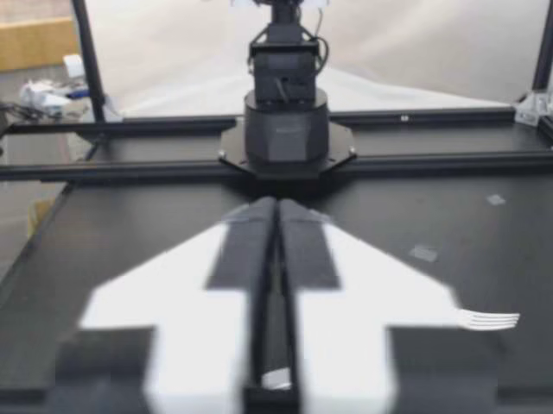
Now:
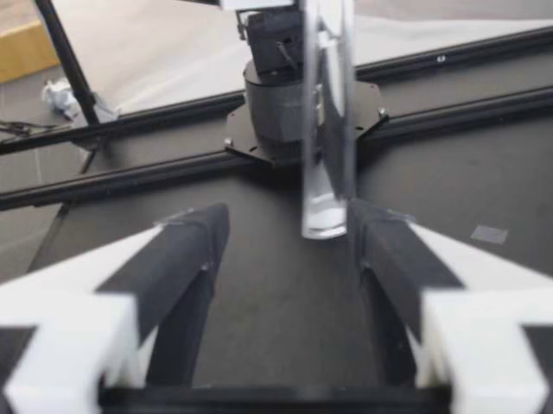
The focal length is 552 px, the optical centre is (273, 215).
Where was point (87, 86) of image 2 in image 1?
[101, 87]
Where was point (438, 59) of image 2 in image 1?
[402, 118]
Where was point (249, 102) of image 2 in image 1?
[244, 123]
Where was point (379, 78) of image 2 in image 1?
[352, 125]
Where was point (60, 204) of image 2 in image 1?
[65, 183]
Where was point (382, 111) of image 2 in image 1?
[352, 150]
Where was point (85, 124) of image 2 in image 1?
[93, 120]
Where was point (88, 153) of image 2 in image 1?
[91, 145]
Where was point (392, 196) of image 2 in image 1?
[352, 216]
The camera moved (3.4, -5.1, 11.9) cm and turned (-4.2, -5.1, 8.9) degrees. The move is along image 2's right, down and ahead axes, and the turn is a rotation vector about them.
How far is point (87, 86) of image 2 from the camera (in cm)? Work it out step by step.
Same point in image 1: (101, 87)
Lens distortion: small
Without the rotation = (101, 87) rotated by (4.2, 5.1, -8.9) degrees = (130, 72)
Disparity in x = 130 - 87 = 43 px
Pixels from centre = 130 - 273 = -143 px
Depth = (focal length * move right - pixels from centre * move ahead) / disparity = (552 * 3.4 - (-143) * 11.9) / 43 = (1876.8 - (-1701.7)) / 43 = 3578.5 / 43 = 83.2 cm
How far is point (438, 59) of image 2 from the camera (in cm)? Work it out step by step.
Same point in image 1: (402, 118)
Lens distortion: small
Without the rotation = (402, 118) rotated by (4.2, 5.1, -8.9) degrees = (437, 49)
Disparity in y = 49 - 59 = -10 px
Pixels from centre = 49 - 215 = -166 px
Depth = (focal length * move down - pixels from centre * move ahead) / disparity = (552 * (-5.1) - (-166) * 11.9) / (-10) = (-2815.2 - (-1975.4)) / (-10) = -839.8 / (-10) = 84.0 cm
